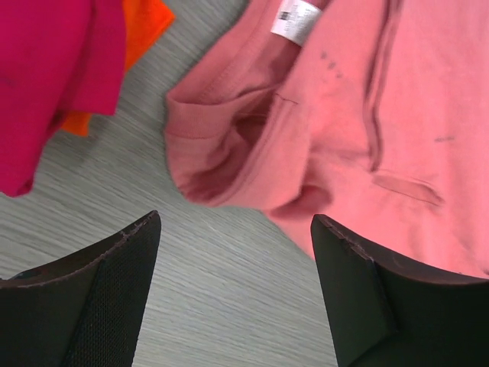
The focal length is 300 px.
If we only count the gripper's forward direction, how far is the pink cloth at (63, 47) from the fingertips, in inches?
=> Still 1.3 in.
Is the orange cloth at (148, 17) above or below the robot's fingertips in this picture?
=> The orange cloth at (148, 17) appears above the robot's fingertips in the picture.
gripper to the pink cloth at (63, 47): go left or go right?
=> Left.
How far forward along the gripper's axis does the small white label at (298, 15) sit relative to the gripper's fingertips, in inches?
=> Looks like 5.4 in.
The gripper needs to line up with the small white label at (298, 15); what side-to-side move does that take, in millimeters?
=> Something like 41 mm to the right.
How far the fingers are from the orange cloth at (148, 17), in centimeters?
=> Close to 11.6 cm.
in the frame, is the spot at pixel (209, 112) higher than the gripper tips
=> Yes.
